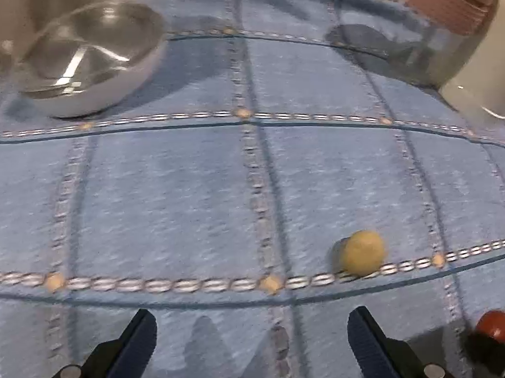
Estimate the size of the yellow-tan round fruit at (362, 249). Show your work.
Actual size ≈ 2.7 cm
Endpoints: (362, 230), (362, 277)
Apparent size = 277 - 230 = 47 px
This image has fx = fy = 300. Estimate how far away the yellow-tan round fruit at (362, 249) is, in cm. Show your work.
Distance = focal length × actual size / apparent size = 300 × 2.7 / 47 = 17.2 cm
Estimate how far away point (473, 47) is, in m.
0.215
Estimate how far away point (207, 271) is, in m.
0.166
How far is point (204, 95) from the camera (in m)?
0.225
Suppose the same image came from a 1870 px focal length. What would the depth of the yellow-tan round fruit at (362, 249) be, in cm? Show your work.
Distance = focal length × actual size / apparent size = 1870 × 2.7 / 47 = 107.4 cm
